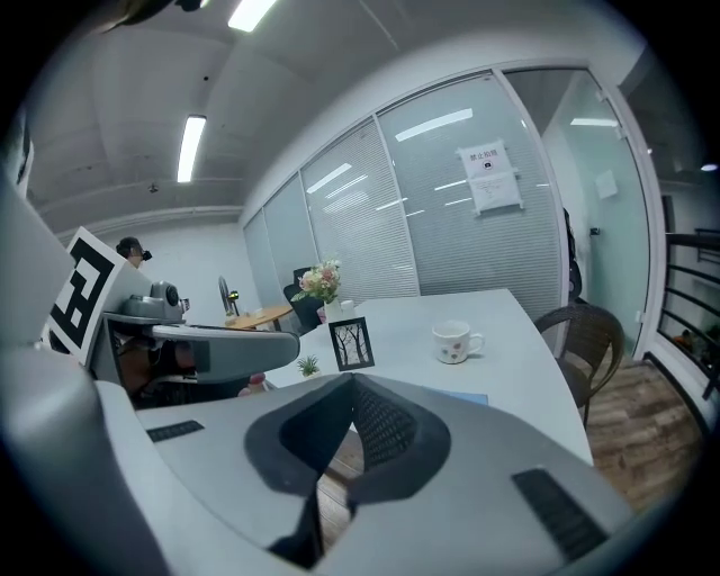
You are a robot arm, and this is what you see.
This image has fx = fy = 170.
Prompt: I'm checking: point (281, 235) further than 3 feet from the camera? True or false?
Response: true

Prompt: Is point (213, 270) or point (304, 255) the nearer one?
Response: point (304, 255)

Prompt: In this image, which is closer: point (444, 183) or point (235, 286)?
Response: point (444, 183)

Prompt: Is it the case that point (264, 312) is closer to the camera than point (384, 190)? True or false?
Response: false

Prompt: Find the real distance, not the image one, between point (213, 270) and point (304, 255). Report lengths in feet. A rough figure will do.
Response: 7

Prompt: For the log: distance between point (235, 286) and point (281, 235) in feet? A rough figure will do.
Response: 5

